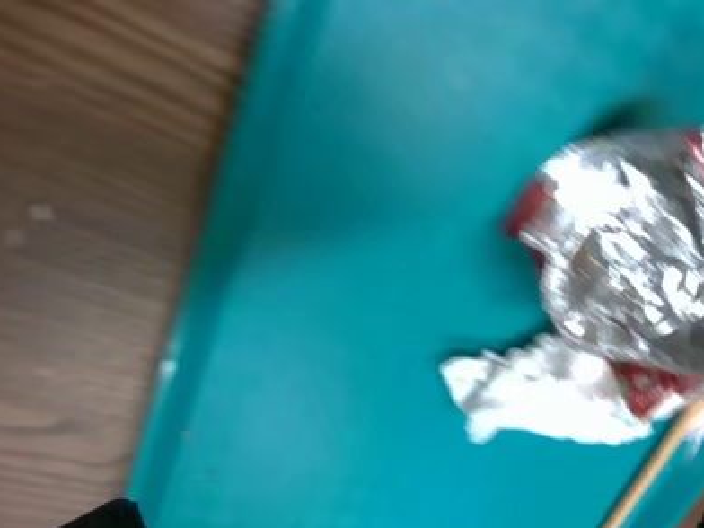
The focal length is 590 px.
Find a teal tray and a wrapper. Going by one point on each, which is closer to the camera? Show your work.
Teal tray: pixel (351, 527), depth ≈ 30.5 cm
Wrapper: pixel (633, 223), depth ≈ 22.0 cm
Comparison: 22.0 < 30.5
Closer: wrapper
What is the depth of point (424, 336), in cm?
26.0
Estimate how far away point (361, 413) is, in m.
0.27
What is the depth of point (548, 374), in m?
0.26
